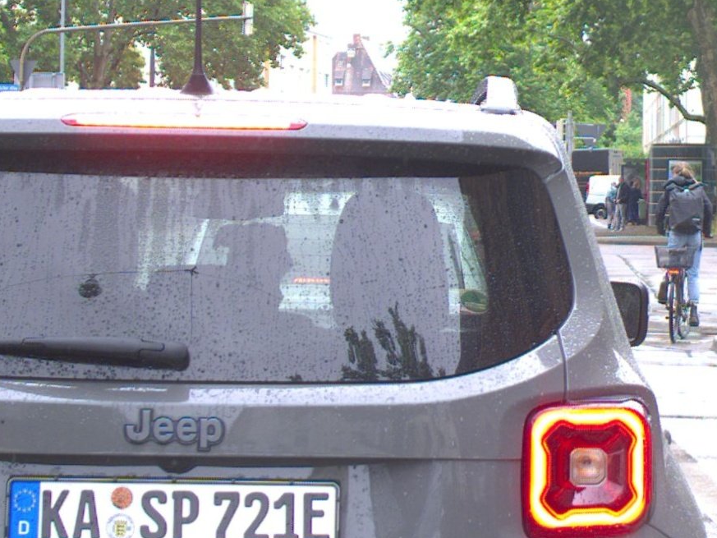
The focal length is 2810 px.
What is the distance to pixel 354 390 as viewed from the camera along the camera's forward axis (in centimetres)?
440

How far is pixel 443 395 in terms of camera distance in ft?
14.3

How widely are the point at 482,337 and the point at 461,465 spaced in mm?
204

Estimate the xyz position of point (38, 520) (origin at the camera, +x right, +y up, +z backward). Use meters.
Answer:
(-0.50, -0.39, -4.44)

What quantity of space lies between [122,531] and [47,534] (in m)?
0.12

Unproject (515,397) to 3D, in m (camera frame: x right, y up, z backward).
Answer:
(0.25, -0.20, -4.46)

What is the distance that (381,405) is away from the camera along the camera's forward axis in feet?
14.3

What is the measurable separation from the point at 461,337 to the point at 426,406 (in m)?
0.12

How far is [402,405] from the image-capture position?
4360 millimetres

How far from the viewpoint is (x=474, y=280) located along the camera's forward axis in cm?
447

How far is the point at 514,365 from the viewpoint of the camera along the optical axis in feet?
14.5

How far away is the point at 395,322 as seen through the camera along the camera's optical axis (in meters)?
4.57

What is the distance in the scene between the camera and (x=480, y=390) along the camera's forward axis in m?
4.48

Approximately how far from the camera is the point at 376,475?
4.36m

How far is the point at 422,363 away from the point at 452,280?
0.18m

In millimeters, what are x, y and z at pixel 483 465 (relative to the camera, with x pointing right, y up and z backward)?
(195, -305, -4405)
